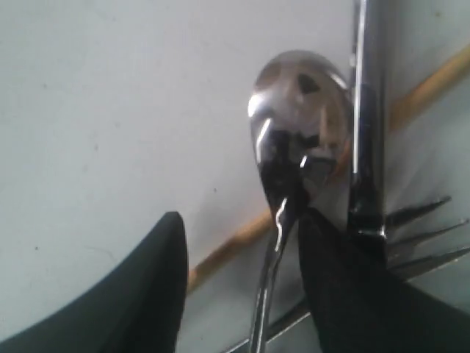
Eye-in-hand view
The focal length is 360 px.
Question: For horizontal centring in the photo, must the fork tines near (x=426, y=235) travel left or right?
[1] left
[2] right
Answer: [1]

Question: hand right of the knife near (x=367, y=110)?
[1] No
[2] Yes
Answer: [1]

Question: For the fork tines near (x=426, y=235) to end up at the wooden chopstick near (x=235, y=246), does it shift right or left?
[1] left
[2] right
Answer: [1]

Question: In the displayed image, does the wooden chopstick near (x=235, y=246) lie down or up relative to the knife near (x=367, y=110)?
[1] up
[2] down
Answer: [2]

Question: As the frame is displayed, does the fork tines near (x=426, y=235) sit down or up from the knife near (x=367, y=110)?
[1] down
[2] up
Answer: [1]

